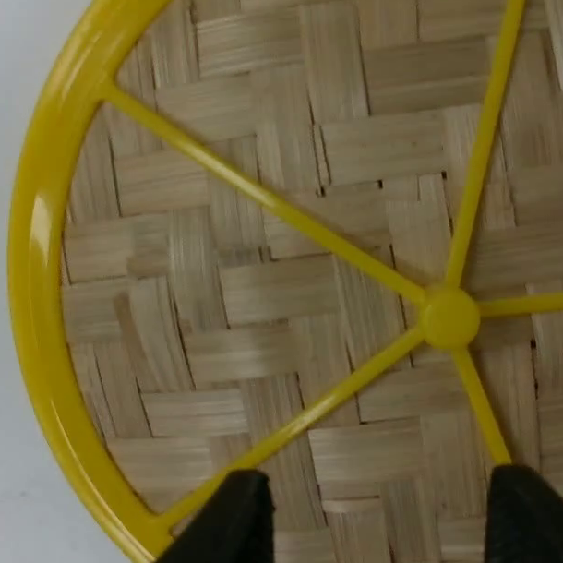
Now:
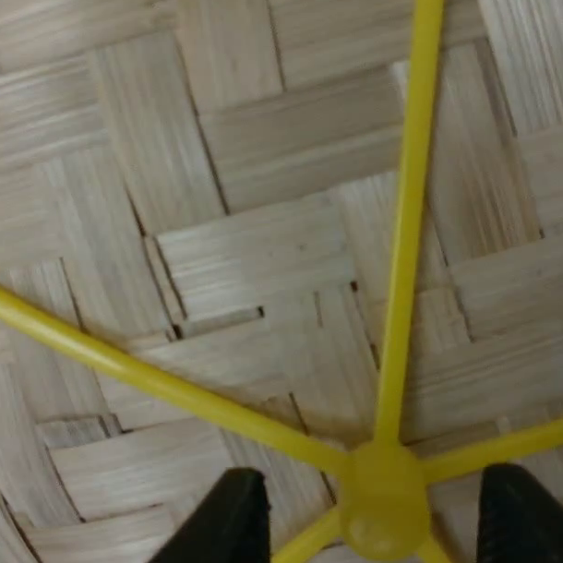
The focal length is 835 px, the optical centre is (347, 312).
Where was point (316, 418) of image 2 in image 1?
[405, 266]
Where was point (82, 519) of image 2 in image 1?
[228, 326]
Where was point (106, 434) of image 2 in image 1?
[261, 260]
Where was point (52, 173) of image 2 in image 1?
[259, 79]
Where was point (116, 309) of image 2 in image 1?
[285, 173]
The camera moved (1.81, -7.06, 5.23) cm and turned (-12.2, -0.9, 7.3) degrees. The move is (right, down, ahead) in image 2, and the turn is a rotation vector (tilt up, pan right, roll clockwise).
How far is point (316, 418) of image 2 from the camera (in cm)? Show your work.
Same point in image 1: (405, 266)
Lens distortion: small
Without the rotation = (405, 266) rotated by (12.2, 0.9, -7.3) degrees = (402, 75)
Shift in y = 75 - 418 = -343 px
Pixels from centre = 75 - 312 = -237 px
Depth = (focal length · move down - pixels from centre · move ahead) / shift = (835 · (-7.06) - (-237) · 5.23) / (-343) = (-5895.1 - (-1239.51)) / (-343) = -4655.59 / (-343) = 13.6 cm
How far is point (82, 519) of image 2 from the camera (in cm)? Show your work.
Same point in image 1: (228, 326)
Lens distortion: small
Without the rotation = (228, 326) rotated by (12.2, 0.9, -7.3) degrees = (231, 161)
Shift in y = 161 - 519 = -358 px
Pixels from centre = 161 - 312 = -151 px
Depth = (focal length · move down - pixels from centre · move ahead) / shift = (835 · (-7.06) - (-151) · 5.23) / (-358) = (-5895.1 - (-789.73)) / (-358) = -5105.37 / (-358) = 14.3 cm
